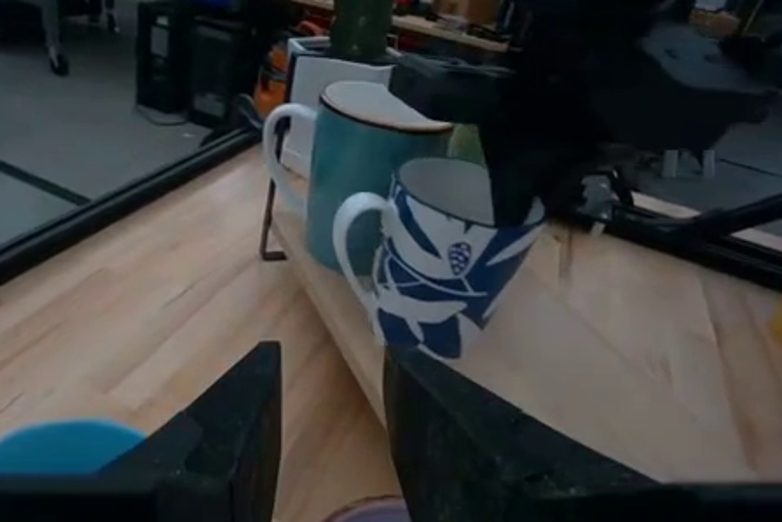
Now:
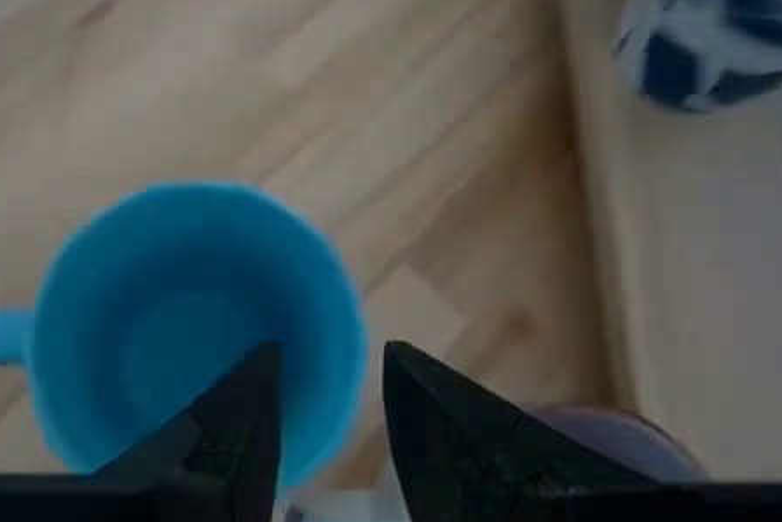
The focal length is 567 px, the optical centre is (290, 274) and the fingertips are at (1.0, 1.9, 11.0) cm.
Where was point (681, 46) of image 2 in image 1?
[393, 313]
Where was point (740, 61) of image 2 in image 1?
[425, 314]
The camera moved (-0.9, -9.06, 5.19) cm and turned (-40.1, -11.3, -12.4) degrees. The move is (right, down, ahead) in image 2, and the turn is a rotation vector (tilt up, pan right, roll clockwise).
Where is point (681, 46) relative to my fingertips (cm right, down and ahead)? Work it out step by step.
Same point in image 1: (393, 313)
Lens distortion: small
Without the rotation = (393, 313) rotated by (40.1, 11.3, 12.4) degrees = (595, -104)
Shift in y = -104 - 46 = -150 px
Pixels from centre = -104 - 274 = -378 px
Depth = (focal length * move down - pixels from centre * move ahead) / shift = (567 * (-9.06) - (-378) * 5.19) / (-150) = (-5137.02 - (-1961.82)) / (-150) = -3175.2 / (-150) = 21.2 cm
Right of the camera ~ 14.8 cm
Down from the camera ~ -8.6 cm
From the fingertips = (right, down, depth) - fingertips = (14.8, -8.6, 21.2) - (1.0, 1.9, 11.0) = (13.8, -10.5, 10.2) cm
Is that point where the fingertips would close? no
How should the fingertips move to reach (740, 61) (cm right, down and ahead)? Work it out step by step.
Same point in image 1: (425, 314)
Lens distortion: small
Without the rotation = (425, 314) rotated by (40.1, 11.3, 12.4) degrees = (637, -94)
Shift in y = -94 - 61 = -155 px
Pixels from centre = -94 - 274 = -368 px
Depth = (focal length * move down - pixels from centre * move ahead) / shift = (567 * (-9.06) - (-368) * 5.19) / (-155) = (-5137.02 - (-1909.92)) / (-155) = -3227.1 / (-155) = 20.8 cm
Right of the camera ~ 16.8 cm
Down from the camera ~ -7.9 cm
From the fingertips = (right, down, depth) - fingertips = (16.8, -7.9, 20.8) - (1.0, 1.9, 11.0) = (15.8, -9.8, 9.8) cm
Is that point where the fingertips would close? no
